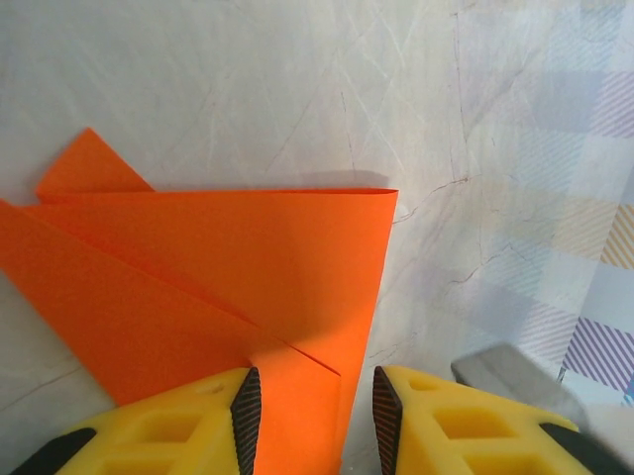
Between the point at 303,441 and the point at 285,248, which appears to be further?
the point at 303,441

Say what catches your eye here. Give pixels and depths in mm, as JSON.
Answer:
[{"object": "paper plane", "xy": [198, 267], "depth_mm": 73}]

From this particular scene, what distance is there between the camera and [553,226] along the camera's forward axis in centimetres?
27.0

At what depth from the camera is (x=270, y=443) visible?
0.345 ft

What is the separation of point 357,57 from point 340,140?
0.019 meters

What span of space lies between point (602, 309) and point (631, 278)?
0.057 meters

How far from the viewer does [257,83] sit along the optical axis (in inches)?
2.83

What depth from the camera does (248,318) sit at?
8.5 centimetres

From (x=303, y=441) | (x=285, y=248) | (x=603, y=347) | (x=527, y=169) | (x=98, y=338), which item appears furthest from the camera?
(x=603, y=347)

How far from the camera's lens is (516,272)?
0.777 feet

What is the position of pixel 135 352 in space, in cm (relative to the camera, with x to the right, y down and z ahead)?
(-3.1, 2.0, 6.9)

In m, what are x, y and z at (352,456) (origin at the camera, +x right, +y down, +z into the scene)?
(0.015, 0.083, 0.147)

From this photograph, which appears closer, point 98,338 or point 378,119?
point 98,338

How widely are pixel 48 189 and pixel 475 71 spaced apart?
12.9cm

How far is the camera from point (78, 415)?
2.58 inches

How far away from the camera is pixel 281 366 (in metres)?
0.098

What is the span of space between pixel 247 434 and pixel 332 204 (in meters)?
0.053

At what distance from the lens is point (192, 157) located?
2.64 inches
